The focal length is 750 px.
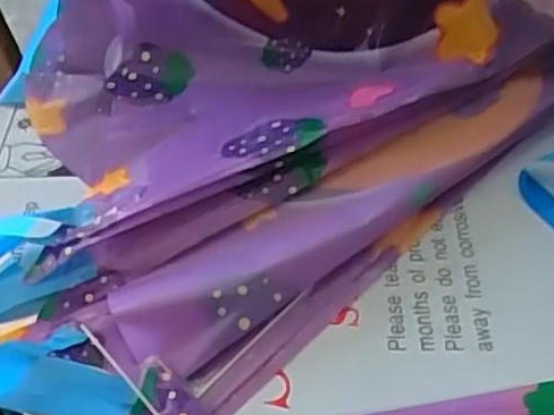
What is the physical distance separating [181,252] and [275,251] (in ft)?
0.227

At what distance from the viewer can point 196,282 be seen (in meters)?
0.495

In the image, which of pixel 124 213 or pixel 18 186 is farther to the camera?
pixel 18 186

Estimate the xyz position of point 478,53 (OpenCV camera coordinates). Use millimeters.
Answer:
(160, -122, 614)

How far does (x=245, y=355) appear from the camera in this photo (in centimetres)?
47.2

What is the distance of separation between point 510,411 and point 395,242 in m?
0.147

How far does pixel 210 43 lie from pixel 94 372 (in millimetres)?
323

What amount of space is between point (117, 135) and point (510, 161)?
0.318m

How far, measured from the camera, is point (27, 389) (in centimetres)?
44.9

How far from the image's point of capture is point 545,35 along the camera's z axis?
0.635 meters

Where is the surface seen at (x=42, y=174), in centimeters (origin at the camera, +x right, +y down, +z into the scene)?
(-19.1, -2.7, 60.5)

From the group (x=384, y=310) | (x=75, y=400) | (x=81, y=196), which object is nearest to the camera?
(x=75, y=400)

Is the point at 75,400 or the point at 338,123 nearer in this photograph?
the point at 75,400

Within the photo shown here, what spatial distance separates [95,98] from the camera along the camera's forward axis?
68.6 centimetres

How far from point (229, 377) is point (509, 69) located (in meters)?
0.349

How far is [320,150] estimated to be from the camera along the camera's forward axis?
0.571 metres

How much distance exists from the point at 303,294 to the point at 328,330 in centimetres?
3.0

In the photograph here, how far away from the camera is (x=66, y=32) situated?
719mm

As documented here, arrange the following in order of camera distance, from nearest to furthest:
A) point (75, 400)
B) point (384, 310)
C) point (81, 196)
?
point (75, 400), point (384, 310), point (81, 196)

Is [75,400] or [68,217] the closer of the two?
[75,400]

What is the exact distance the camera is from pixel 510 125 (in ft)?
1.990

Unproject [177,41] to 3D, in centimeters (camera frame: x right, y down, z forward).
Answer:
(-9.1, -15.0, 68.7)

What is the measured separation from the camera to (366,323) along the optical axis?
1.621ft
